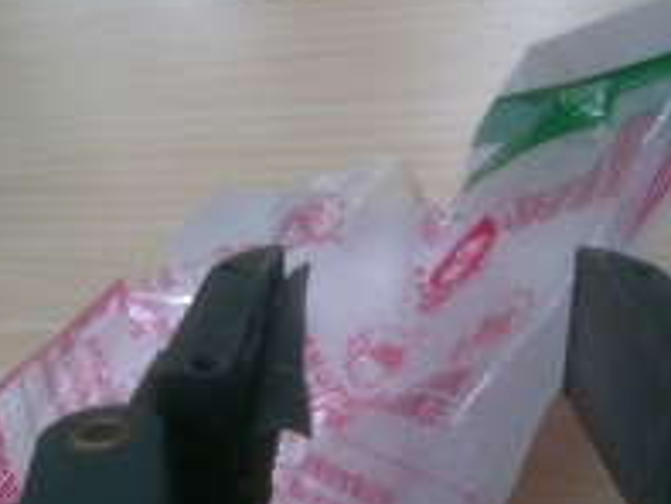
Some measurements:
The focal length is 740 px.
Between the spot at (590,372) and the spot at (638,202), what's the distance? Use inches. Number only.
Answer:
1.3
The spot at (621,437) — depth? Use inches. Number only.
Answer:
3.2
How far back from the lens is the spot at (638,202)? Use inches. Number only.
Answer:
4.3
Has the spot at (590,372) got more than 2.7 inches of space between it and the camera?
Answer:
yes
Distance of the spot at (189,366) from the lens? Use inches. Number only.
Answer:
2.8
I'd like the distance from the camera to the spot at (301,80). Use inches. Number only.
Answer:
12.4
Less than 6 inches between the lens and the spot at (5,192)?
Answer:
no
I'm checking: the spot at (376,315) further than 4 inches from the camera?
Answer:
yes
